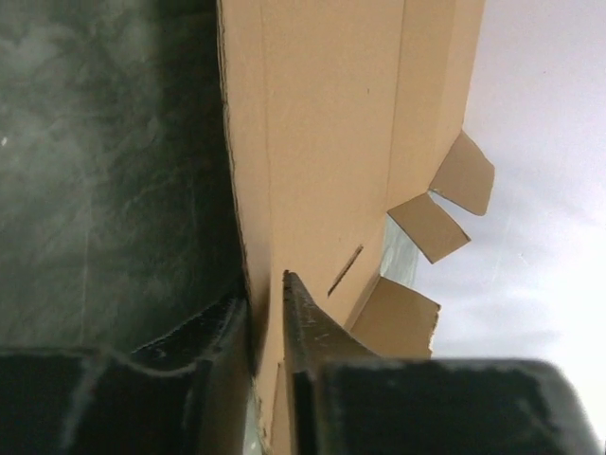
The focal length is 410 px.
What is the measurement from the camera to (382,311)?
0.348 metres

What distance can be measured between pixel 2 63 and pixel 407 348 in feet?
1.043

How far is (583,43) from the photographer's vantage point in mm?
475

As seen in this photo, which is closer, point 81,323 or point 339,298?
point 81,323

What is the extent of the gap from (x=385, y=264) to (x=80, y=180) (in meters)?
0.340

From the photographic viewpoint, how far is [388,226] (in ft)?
1.209

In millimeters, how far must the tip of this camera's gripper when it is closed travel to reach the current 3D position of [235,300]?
40

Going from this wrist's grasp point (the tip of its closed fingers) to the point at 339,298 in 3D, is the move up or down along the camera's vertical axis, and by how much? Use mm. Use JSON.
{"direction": "down", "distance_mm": 29}

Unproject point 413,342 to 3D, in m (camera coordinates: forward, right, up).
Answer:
(0.333, 0.089, -0.093)

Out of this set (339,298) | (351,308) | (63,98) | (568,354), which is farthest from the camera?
(568,354)

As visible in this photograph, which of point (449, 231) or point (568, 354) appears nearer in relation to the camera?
point (449, 231)

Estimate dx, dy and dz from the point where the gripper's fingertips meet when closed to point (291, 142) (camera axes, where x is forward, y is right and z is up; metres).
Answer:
(0.019, 0.007, 0.053)

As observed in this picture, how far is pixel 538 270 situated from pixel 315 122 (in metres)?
0.540

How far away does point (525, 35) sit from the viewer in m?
0.496

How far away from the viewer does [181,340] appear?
0.267 ft

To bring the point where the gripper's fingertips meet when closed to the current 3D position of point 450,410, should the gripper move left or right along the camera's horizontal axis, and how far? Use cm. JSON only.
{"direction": "right", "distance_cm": 2.4}

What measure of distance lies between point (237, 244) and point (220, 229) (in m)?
0.010

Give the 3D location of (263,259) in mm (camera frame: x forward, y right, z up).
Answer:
(142, -14, -11)

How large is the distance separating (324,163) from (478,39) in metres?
0.418

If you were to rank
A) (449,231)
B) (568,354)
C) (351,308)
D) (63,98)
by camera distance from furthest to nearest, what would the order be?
(568,354), (449,231), (351,308), (63,98)

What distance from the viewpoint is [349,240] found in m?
0.268

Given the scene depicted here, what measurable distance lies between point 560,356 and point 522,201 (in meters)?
0.259

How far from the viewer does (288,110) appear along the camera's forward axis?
0.524 feet

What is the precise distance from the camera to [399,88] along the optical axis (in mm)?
300

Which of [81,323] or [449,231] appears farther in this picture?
[449,231]

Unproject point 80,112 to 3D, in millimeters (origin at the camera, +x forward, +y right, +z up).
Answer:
(82, -46, 24)

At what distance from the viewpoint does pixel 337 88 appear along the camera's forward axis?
0.199m
